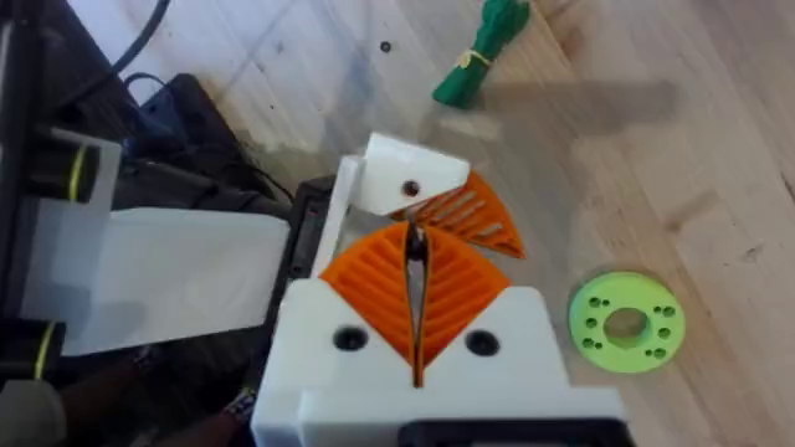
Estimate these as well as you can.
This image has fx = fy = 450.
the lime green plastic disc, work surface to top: 2 cm
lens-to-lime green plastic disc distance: 38 cm
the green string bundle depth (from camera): 34 cm
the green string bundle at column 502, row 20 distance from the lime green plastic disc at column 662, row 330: 29 cm
